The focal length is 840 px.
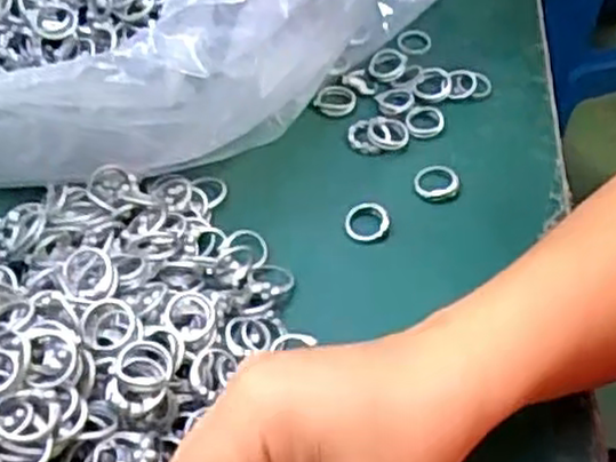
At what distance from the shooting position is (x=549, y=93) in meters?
0.463

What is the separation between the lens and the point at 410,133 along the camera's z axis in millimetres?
442

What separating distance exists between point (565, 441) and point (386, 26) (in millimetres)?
266

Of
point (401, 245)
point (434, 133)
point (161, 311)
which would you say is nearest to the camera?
point (161, 311)

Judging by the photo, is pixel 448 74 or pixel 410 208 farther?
pixel 448 74

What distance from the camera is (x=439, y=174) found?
1.391ft

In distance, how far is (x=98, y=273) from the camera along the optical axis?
365 millimetres

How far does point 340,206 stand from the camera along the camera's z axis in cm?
41.7

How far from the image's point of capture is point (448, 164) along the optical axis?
43.5 cm

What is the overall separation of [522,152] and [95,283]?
0.749ft

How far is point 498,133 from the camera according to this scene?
0.449 meters

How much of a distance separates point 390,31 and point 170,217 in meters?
0.185

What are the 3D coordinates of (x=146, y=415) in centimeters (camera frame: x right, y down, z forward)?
(-5.9, 6.8, 31.5)

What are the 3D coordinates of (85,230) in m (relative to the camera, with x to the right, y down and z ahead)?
(-0.100, 0.000, 0.384)

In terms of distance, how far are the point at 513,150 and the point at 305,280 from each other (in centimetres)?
14.0

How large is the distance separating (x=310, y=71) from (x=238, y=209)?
76 millimetres

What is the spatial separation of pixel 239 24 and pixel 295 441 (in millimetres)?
176

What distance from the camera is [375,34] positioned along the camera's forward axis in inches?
19.22

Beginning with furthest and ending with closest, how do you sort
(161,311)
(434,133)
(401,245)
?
(434,133), (401,245), (161,311)

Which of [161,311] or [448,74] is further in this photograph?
[448,74]

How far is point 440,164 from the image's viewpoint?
433mm

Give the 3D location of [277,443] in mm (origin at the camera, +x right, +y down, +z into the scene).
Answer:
(-9, 64, 256)

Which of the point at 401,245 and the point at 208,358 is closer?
the point at 208,358
